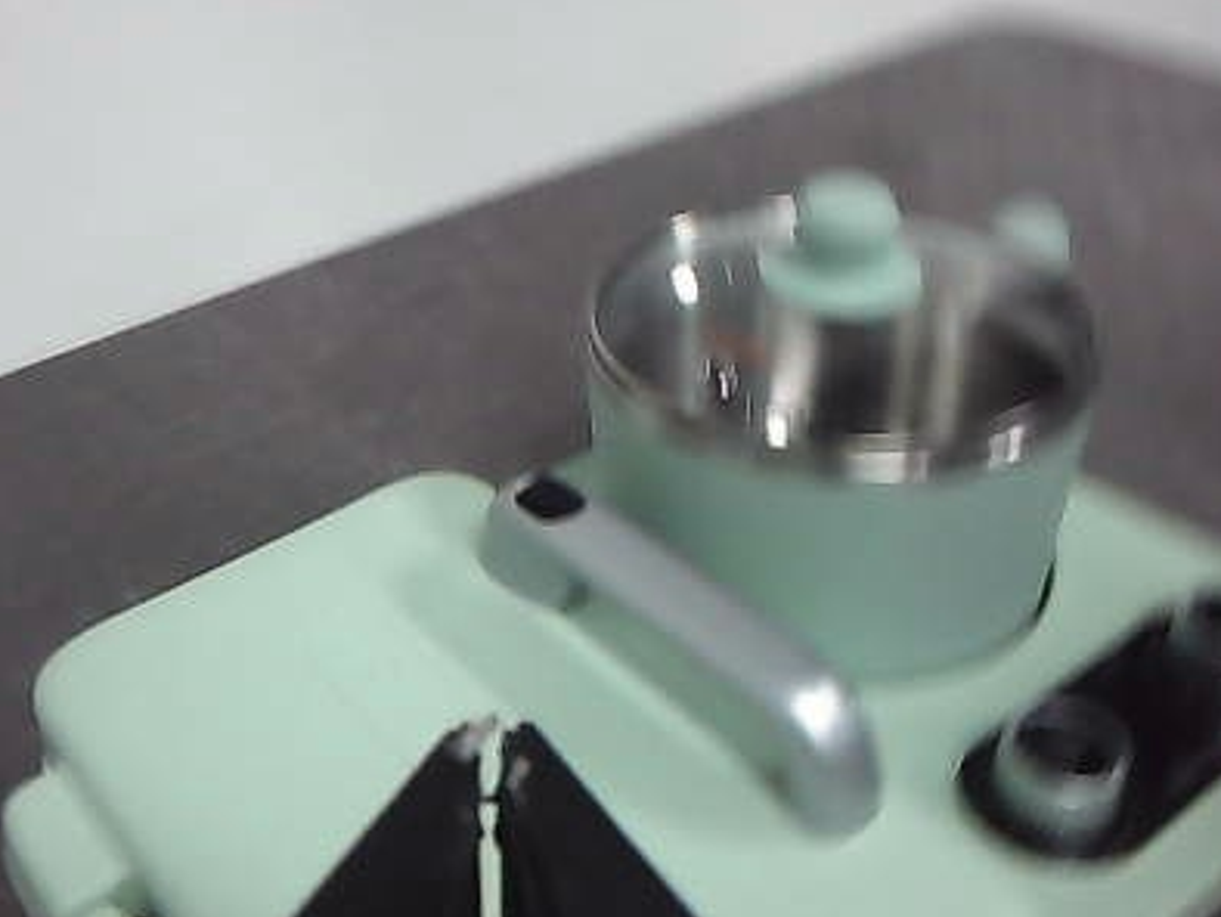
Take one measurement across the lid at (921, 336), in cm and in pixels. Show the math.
Actual span: about 15.7 cm
Opposite edges: (601, 283), (1096, 366)
Span in pixels = sqrt((1096 - 601)^2 + (366 - 283)^2) = 502 px
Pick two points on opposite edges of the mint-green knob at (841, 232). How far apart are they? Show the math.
Actual span: about 4.7 cm
Opposite edges: (841, 171), (841, 317)
Span in pixels = 317 - 171 = 146 px
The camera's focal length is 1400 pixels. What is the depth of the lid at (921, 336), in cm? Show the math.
Depth = focal length * actual span / span in pixels = 1400 * 15.7 / 502 = 43.8 cm
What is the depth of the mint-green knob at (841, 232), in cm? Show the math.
Depth = focal length * actual span / span in pixels = 1400 * 4.7 / 146 = 45.1 cm
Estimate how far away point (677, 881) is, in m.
0.344
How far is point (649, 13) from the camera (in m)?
0.902
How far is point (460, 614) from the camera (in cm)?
43.3
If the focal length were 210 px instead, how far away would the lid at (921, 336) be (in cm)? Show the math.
Depth = focal length * actual span / span in pixels = 210 * 15.7 / 502 = 6.6 cm
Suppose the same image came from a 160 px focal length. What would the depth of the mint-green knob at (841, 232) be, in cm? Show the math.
Depth = focal length * actual span / span in pixels = 160 * 4.7 / 146 = 5.2 cm
